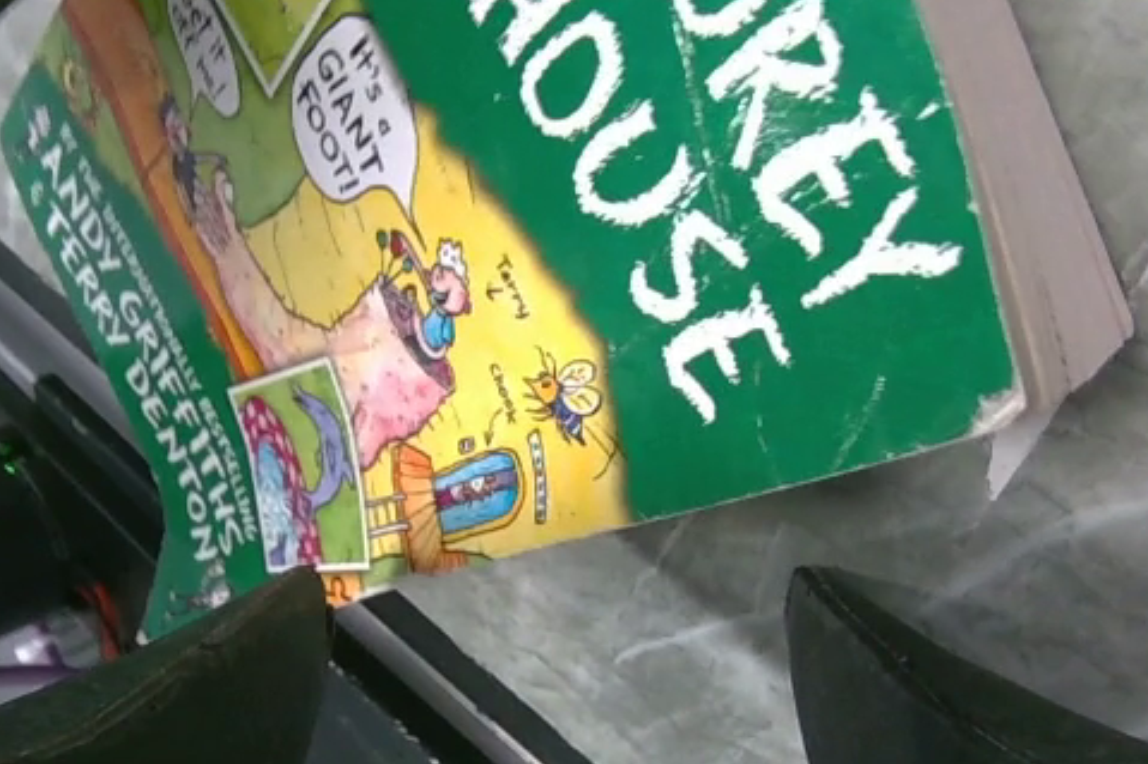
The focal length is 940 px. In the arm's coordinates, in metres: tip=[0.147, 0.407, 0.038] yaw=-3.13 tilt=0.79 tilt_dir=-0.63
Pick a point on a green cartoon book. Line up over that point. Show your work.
Green cartoon book: at (478, 235)
Going straight down, the gripper lands at: (650, 533)
Gap right in the picture ≈ -0.011 m
Gap up in the picture ≈ 0.055 m
Picture right, in the arm's axes = (cos(yaw), sin(yaw)) = (cos(-3.13), sin(-3.13)) = (-1.000, -0.012)
Picture up, in the arm's axes = (-sin(yaw), cos(yaw)) = (0.012, -1.000)
Move = gap right × picture right + gap up × picture up = -0.011 × (-1.000, -0.012) + 0.055 × (0.012, -1.000) = (0.012, -0.055) m
Target = tip + move = (0.147, 0.407) + (0.012, -0.055) = (0.159, 0.352) m
Distance to move = √(0.012² + (-0.055)²) = 0.056 m
Already lined up (within 0.02 m)? 0.056 ≥ 0.02, so no
